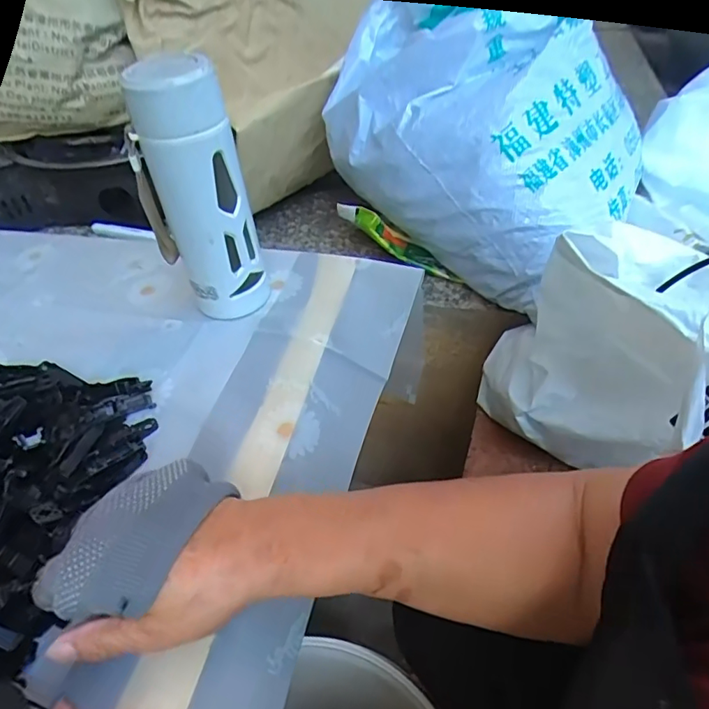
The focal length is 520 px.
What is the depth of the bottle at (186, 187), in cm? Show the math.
Endpoints: (161, 52), (225, 319)
Physical size ≈ 23.2 cm
Size in the image = √((225 − 161)² + (319 − 52)²) = 275 px
Distance from the camera = focal length × physical size ÷ size in the image = 520 × 23.2 ÷ 275 = 43.9 cm
